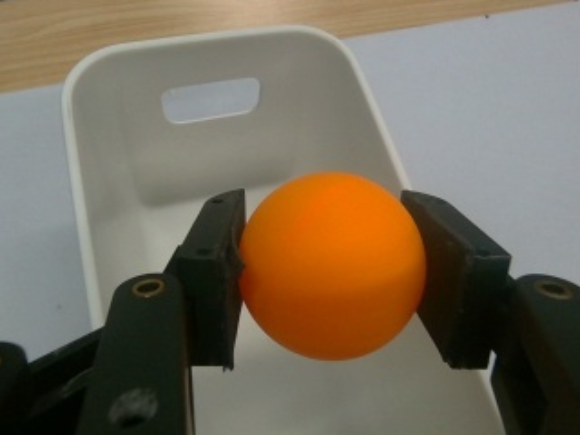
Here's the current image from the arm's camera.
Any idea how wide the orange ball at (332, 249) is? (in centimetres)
4.0 centimetres
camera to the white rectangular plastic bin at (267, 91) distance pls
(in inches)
6.6 inches
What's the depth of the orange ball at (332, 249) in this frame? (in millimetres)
81 millimetres
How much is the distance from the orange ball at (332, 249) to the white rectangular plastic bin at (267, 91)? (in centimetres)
10.7 centimetres
